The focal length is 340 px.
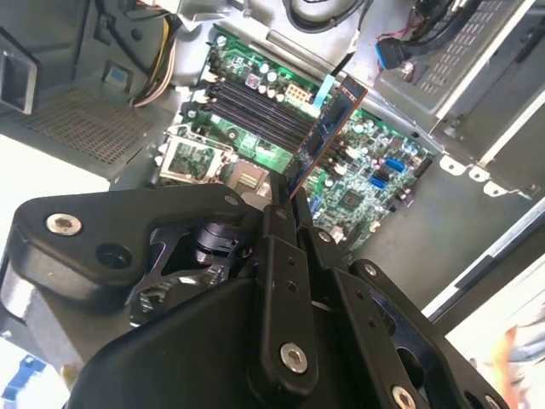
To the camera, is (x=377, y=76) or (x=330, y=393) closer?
(x=330, y=393)

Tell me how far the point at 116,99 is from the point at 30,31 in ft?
0.271

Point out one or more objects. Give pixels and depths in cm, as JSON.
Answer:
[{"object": "ram", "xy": [329, 125], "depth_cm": 13.9}, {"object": "motherboard", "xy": [366, 169], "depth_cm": 35.5}]

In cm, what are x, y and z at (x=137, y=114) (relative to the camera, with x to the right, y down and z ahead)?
(-12.2, -8.1, 30.3)

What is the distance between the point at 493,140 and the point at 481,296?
0.108 m

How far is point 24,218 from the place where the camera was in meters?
0.066

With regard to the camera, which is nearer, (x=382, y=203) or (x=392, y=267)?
(x=392, y=267)

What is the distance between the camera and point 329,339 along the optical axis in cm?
8.0

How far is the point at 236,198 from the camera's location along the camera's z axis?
11.7 cm

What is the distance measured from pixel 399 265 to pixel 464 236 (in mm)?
75

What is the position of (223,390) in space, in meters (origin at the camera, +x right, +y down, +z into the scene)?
(-0.008, 0.033, 0.058)

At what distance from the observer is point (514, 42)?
0.303m

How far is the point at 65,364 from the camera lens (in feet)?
0.203

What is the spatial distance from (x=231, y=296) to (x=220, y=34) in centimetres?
27.5

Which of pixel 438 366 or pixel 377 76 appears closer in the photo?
pixel 438 366

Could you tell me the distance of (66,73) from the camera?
0.302 metres

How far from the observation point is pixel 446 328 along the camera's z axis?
0.247 m

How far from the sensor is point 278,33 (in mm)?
304
